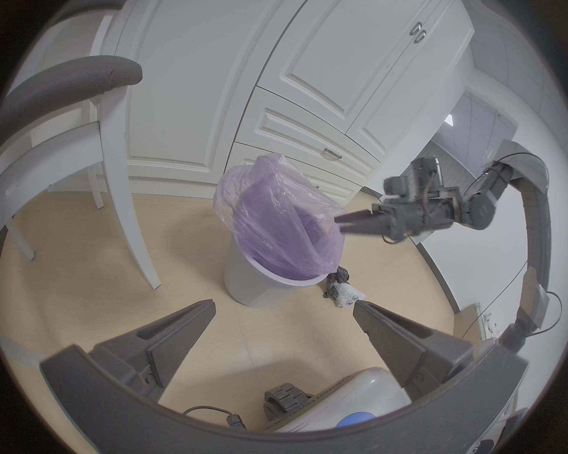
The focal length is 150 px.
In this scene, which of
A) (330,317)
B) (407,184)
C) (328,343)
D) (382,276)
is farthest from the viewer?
(382,276)

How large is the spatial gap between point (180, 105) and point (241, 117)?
0.18 meters

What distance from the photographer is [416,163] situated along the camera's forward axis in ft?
0.67

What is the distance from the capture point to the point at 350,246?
863 millimetres

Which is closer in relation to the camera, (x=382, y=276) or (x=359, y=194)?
(x=382, y=276)

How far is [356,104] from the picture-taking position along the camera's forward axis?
447 millimetres

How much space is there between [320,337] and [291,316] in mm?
124

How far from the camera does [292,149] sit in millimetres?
534

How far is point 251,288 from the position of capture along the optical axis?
11.62 inches

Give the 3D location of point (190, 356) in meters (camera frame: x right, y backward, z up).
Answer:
(-0.212, -0.250, -0.295)

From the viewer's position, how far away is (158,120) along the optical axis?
0.29 meters

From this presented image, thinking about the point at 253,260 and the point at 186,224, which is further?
the point at 186,224

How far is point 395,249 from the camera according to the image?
4.037 ft

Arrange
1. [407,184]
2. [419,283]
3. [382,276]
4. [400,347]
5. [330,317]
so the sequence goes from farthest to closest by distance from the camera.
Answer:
[419,283]
[382,276]
[330,317]
[407,184]
[400,347]

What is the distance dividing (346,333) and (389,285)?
55.0 centimetres

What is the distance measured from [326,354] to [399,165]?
7.933 ft

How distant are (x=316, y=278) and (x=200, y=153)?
1.607 ft

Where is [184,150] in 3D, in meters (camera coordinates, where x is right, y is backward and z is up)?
(-0.310, -0.393, 0.240)

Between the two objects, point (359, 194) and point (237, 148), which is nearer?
point (237, 148)

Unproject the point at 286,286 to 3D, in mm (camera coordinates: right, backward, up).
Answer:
(5, -238, -96)

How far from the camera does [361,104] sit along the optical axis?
1.479ft

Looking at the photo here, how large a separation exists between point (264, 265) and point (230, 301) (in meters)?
0.23

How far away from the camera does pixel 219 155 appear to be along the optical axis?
459 millimetres
